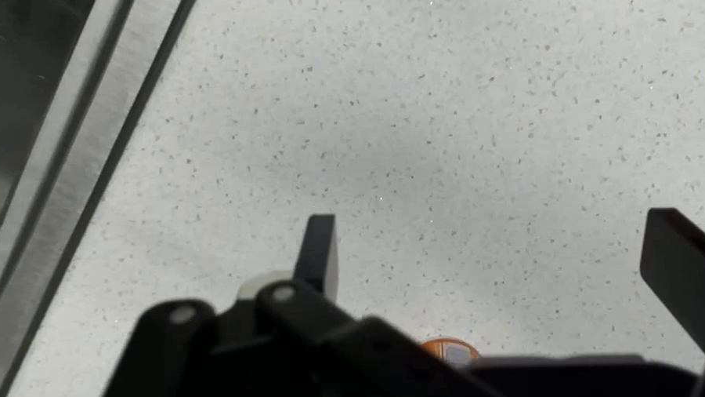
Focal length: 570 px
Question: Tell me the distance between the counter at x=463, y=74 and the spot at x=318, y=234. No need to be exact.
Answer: 0.23 m

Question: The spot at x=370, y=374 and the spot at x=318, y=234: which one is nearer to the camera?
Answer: The spot at x=370, y=374

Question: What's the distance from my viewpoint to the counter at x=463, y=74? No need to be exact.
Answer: 0.34 m

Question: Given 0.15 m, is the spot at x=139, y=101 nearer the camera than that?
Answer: No

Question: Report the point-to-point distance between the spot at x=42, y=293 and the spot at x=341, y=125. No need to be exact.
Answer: 0.24 m

